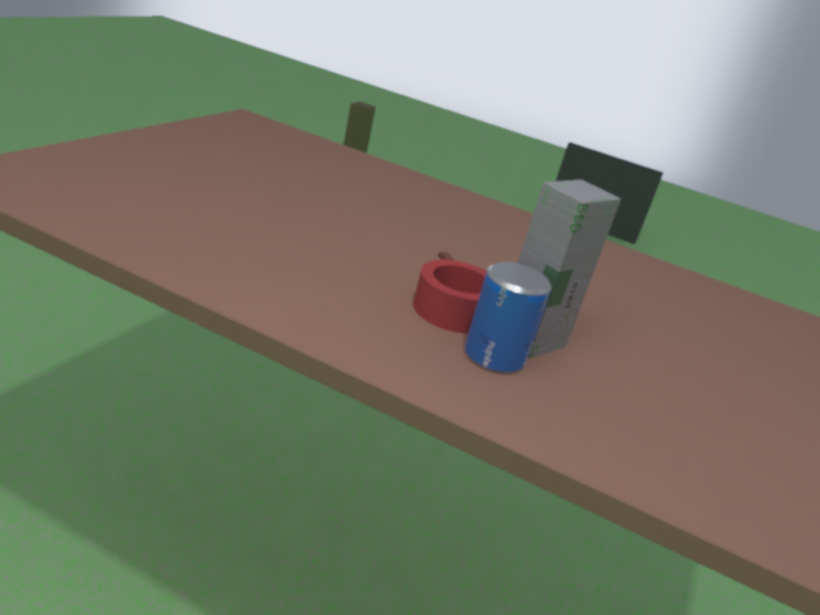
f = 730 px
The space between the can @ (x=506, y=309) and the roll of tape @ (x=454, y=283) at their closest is 15 mm.
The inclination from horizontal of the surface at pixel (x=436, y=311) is 90 degrees.
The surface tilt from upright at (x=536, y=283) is 89 degrees.
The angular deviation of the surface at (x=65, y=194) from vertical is 90 degrees.
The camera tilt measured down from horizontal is 27 degrees.
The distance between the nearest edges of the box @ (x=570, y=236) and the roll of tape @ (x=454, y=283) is 12 mm.
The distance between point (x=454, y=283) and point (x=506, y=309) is 183 mm.
